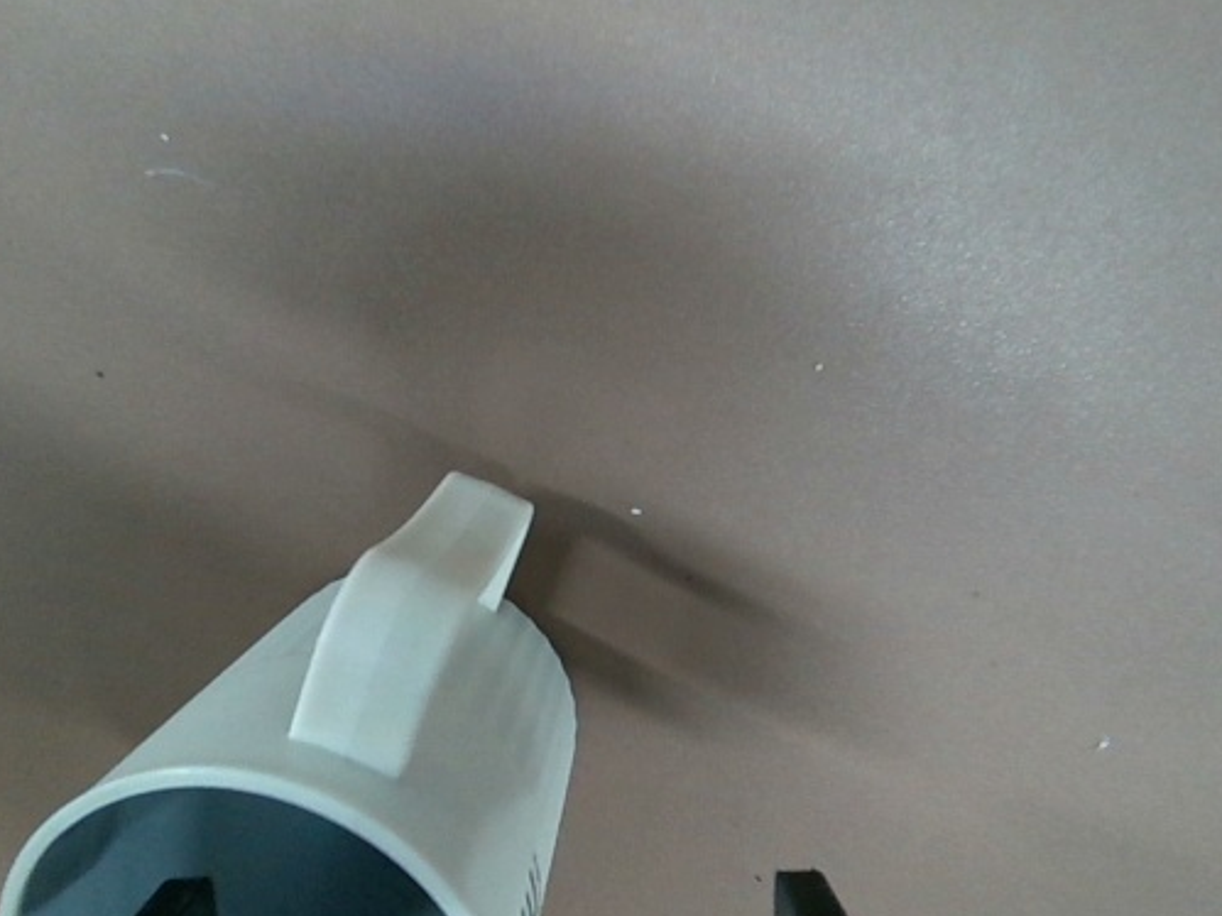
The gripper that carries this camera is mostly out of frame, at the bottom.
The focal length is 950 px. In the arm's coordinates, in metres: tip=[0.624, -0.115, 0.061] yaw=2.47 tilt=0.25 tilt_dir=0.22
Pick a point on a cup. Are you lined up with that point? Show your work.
Cup: pixel (363, 782)
Spot straight below the gripper: (526, 804)
Error right in the image ≈ -0.015 m
Error up in the image ≈ 0.032 m
Image right, in the arm's axes = (cos(yaw), sin(yaw)) = (cos(2.47), sin(2.47)) = (-0.783, 0.622)
Image up, in the arm's axes = (-sin(yaw), cos(yaw)) = (-0.622, -0.783)
Move = error right · image right + error up · image up = -0.015 · (-0.783, 0.622) + 0.032 · (-0.622, -0.783) = (-0.008, -0.034) m
Target = tip + move = (0.624, -0.115) + (-0.008, -0.034) = (0.616, -0.149) m
Length of the move = √((-0.008)² + (-0.034)²) = 0.035 m
Lined up (within 0.02 m)? 0.035 ≥ 0.02, so no
